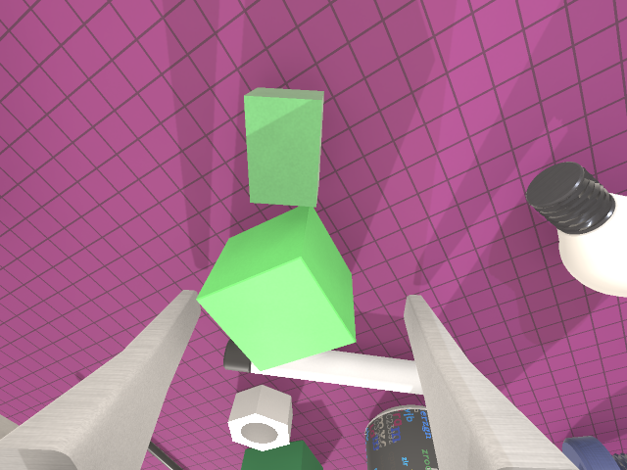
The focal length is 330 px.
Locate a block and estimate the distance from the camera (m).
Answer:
(283, 145), 0.097 m

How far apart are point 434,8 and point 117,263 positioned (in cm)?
15.4

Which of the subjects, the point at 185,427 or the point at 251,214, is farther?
the point at 185,427

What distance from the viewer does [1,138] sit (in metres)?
0.121

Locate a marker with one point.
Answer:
(337, 369)

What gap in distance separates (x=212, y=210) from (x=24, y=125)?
71 millimetres

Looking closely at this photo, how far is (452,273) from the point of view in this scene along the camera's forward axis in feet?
0.457

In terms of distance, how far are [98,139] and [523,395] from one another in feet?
0.763

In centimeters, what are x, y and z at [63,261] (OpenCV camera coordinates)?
(-11.3, 1.2, 14.9)

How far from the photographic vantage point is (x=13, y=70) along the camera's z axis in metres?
0.108

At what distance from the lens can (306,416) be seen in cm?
19.9

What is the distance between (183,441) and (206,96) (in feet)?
0.730

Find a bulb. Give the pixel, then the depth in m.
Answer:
(585, 225), 0.099 m

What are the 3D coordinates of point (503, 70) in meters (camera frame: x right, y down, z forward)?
(0.058, -0.050, 0.100)

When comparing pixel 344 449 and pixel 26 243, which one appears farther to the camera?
pixel 344 449

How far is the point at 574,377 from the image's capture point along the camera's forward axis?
0.167 metres

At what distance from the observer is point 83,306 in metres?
0.162

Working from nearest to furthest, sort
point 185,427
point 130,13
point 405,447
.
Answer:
point 130,13 < point 405,447 < point 185,427

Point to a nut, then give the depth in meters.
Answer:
[262,410], 0.173 meters

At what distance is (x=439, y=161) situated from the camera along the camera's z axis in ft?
0.378

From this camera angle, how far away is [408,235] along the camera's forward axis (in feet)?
0.430

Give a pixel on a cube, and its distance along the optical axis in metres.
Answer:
(282, 291), 0.100 metres
